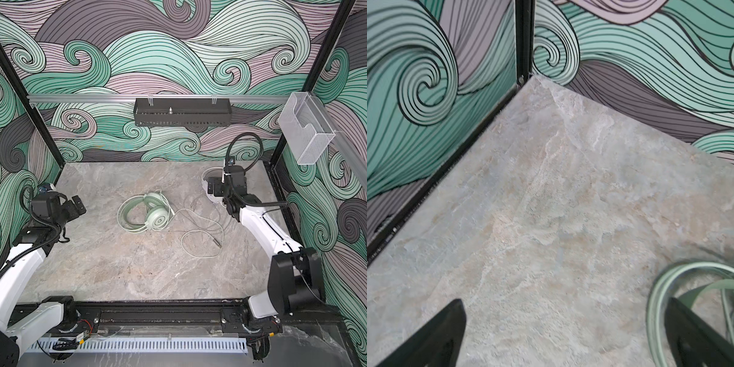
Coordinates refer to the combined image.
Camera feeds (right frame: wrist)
[request] how far apart the mint headband at pixel column 656, row 305 and point column 417, row 215
A. 36.6cm B. 17.1cm C. 8.0cm
[reply] A.
[request] Depth to the mint headband at pixel column 656, row 305, please.
A. 14.8cm B. 28.2cm
[reply] B.
[request] How far is point column 564, row 216 from me, looking through this camera?
A. 33.7cm B. 21.1cm
[reply] A.
[request] How far is point column 564, row 216 away from point column 398, row 251?
A. 11.6cm B. 23.2cm
[reply] B.
[request] Camera-to-point column 535, row 185 range?
A. 35.9cm B. 66.5cm
[reply] A.
[request] Taking depth into account, what's the distance between point column 443, row 231 and point column 440, row 260?
A. 1.7cm B. 3.8cm
[reply] B.
